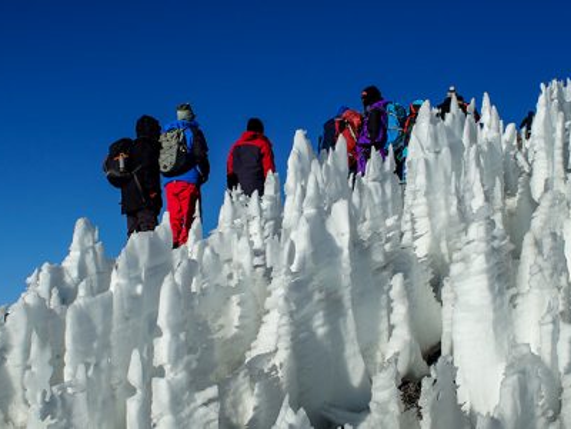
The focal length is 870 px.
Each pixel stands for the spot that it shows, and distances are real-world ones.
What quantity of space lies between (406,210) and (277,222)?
1.15 m

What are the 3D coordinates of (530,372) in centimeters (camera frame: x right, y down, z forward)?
(119, 76, 424)

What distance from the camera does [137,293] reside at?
14.4ft

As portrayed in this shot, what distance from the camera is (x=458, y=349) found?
4.98 meters

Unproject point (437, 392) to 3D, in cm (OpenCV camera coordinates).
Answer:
(72, 84, 414)

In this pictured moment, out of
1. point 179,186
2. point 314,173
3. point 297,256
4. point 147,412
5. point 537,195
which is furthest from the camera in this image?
point 179,186

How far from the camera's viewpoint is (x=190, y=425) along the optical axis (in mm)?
3929

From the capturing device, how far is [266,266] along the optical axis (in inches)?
214

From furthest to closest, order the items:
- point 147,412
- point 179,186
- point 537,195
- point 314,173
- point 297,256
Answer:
point 179,186, point 537,195, point 314,173, point 297,256, point 147,412

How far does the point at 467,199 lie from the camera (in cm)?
688

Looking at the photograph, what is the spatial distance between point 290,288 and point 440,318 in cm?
155

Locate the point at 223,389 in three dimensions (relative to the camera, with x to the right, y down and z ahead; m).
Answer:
(-0.31, 0.88, 4.37)

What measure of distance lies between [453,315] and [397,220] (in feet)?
5.59

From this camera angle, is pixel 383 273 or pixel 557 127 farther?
pixel 557 127

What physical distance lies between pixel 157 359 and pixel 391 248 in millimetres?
2445

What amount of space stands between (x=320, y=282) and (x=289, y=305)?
322mm

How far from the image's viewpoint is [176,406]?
3.88 metres

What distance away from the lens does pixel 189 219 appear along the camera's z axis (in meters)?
12.5

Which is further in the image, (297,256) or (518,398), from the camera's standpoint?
(297,256)

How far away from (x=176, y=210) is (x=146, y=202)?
0.45 metres

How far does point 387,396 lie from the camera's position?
406cm

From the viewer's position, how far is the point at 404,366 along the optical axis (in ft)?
17.7

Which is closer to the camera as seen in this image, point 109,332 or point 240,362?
point 109,332
